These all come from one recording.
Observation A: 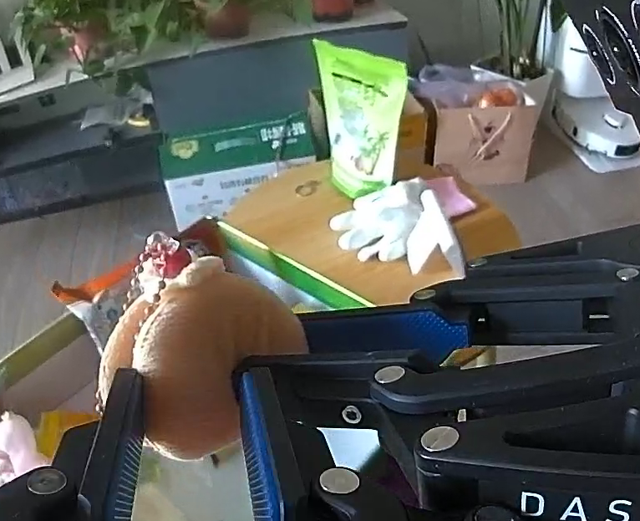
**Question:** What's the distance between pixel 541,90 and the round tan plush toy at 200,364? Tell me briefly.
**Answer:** roughly 156.0 cm

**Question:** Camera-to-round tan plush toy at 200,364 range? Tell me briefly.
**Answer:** About 11.2 cm from the camera.

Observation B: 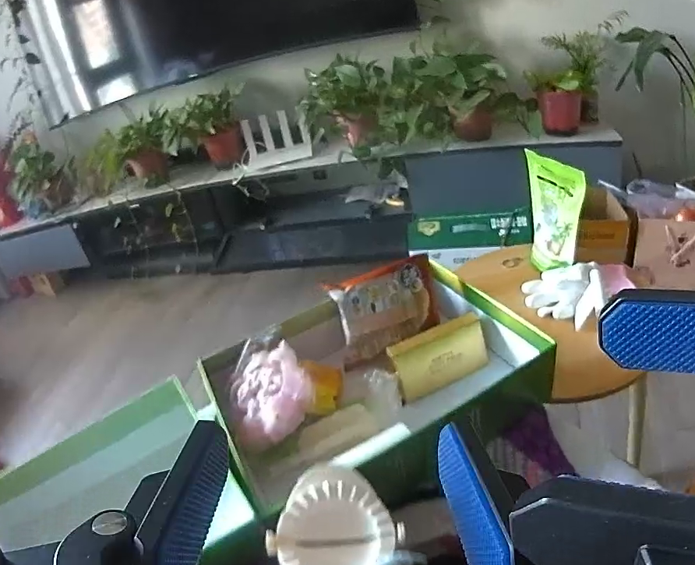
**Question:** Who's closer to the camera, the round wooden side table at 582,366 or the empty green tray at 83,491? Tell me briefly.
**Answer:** That would be the empty green tray.

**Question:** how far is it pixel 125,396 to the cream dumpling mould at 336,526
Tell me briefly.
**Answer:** Straight line: 125.7 cm.

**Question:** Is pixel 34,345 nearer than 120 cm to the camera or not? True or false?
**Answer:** false

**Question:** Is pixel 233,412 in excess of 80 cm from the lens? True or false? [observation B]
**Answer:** false

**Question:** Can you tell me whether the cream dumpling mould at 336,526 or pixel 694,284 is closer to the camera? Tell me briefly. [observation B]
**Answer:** The cream dumpling mould at 336,526 sits closer.

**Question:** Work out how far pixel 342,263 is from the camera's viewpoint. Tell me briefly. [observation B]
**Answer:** 147.4 cm from the camera.

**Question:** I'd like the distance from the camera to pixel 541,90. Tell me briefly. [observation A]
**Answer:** Close to 139.8 cm.

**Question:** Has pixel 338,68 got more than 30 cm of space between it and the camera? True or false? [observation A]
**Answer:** true

